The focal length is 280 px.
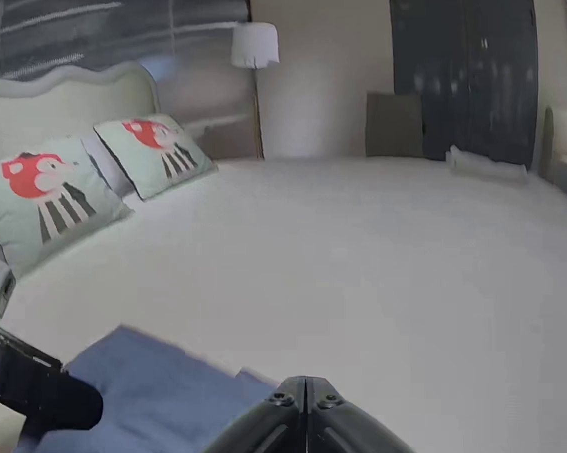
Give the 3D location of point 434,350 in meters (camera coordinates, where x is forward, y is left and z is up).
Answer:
(0.243, -0.154, -0.126)

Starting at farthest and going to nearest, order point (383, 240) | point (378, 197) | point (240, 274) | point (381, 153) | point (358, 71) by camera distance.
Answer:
point (358, 71) > point (381, 153) > point (378, 197) > point (383, 240) > point (240, 274)

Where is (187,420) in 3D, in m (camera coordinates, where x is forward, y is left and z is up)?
(0.201, 0.089, -0.165)

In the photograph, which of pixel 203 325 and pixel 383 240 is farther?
pixel 383 240

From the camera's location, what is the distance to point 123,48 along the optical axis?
4.240ft

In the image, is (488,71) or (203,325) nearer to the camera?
(203,325)

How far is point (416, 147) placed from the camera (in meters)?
1.685

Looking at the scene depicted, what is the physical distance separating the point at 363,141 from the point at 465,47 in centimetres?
138.9

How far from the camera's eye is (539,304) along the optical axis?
26.4cm

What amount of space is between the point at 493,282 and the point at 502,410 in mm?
217

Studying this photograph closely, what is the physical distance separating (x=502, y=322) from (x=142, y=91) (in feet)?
5.965

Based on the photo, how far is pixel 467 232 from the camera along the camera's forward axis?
1.566 ft

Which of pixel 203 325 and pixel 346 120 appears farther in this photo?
pixel 346 120

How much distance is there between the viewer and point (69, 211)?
643 mm

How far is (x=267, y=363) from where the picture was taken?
0.264 metres

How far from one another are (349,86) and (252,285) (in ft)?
8.482

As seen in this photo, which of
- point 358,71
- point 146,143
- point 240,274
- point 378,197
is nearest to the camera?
point 240,274

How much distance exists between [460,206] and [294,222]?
0.412 m

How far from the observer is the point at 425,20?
6.478 ft

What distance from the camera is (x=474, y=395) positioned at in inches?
7.25

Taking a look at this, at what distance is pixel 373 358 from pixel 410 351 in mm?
40

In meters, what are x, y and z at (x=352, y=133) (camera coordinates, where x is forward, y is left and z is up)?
(2.603, -0.647, 0.911)

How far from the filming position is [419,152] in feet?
5.527
